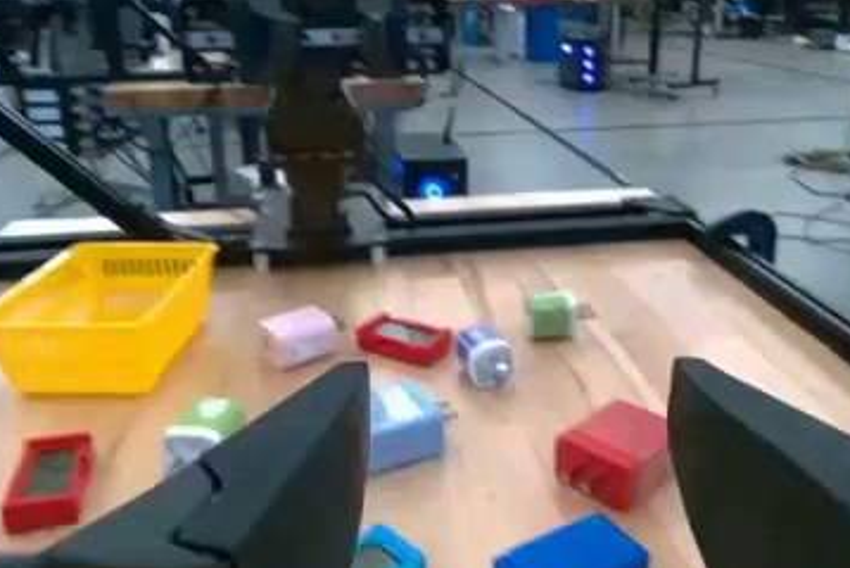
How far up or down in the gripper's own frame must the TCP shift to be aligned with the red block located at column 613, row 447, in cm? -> down: 17.1
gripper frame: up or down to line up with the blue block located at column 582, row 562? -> down
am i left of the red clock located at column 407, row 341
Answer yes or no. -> no
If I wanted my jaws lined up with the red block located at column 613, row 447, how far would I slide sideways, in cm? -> right: 7.1
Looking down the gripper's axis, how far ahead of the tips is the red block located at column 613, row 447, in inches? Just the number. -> 9.5
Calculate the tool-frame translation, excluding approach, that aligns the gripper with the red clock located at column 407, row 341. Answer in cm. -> left: 4.5; down: 18.9
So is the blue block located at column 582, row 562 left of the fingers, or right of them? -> right
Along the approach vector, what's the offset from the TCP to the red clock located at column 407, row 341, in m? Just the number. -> 0.400
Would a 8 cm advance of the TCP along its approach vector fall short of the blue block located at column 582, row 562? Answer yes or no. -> yes
